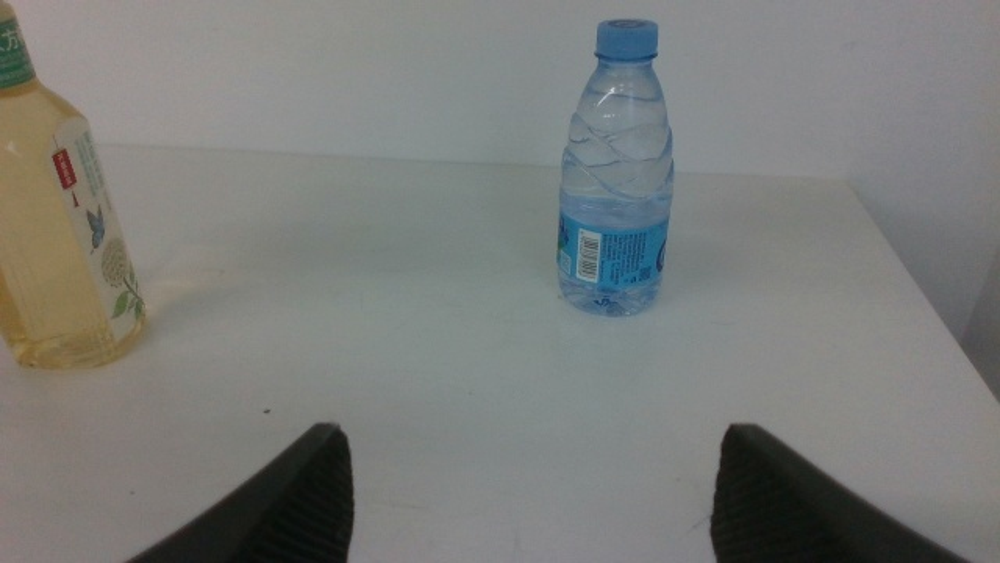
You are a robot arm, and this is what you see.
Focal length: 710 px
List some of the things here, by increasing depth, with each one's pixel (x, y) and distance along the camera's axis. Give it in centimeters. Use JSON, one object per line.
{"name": "yellow drink bottle", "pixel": [69, 290], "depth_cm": 36.8}
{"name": "clear plastic water bottle", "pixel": [616, 193], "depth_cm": 38.3}

